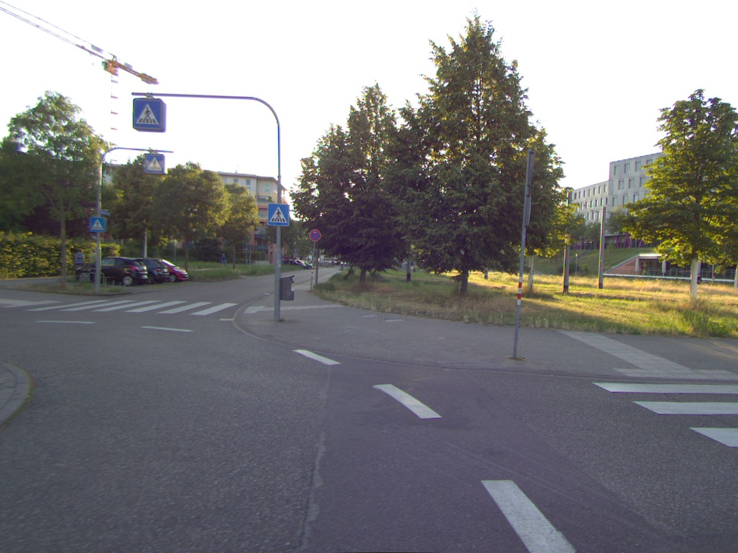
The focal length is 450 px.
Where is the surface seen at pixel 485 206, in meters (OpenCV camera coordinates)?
(3.86, -2.23, 14.90)

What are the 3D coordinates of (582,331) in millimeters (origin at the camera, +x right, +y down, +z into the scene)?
(5042, 1243, 10476)

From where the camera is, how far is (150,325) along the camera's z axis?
10.8 metres

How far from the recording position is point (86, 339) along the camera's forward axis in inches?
334

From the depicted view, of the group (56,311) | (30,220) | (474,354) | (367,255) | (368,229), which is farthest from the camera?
(30,220)

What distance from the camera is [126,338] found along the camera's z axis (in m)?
8.71

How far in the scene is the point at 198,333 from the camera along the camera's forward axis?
31.2ft

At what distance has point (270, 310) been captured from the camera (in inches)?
568

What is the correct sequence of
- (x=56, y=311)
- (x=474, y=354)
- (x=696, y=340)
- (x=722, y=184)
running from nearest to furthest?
(x=474, y=354) → (x=696, y=340) → (x=56, y=311) → (x=722, y=184)

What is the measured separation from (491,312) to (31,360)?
10653mm

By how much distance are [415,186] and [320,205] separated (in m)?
8.78

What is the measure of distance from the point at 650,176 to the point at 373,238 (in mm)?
12432

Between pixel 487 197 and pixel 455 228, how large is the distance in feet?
4.91

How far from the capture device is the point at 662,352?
837 centimetres

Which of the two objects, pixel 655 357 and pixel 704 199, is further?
pixel 704 199

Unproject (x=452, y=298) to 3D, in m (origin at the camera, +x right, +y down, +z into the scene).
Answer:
(3.14, 0.78, 16.87)

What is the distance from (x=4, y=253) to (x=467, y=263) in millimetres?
23426

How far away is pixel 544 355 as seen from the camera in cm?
801

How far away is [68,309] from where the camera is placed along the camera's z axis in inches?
527

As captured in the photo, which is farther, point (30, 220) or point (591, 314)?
point (30, 220)

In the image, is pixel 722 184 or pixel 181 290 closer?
pixel 722 184

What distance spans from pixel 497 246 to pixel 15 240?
24.7m

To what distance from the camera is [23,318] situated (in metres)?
11.4
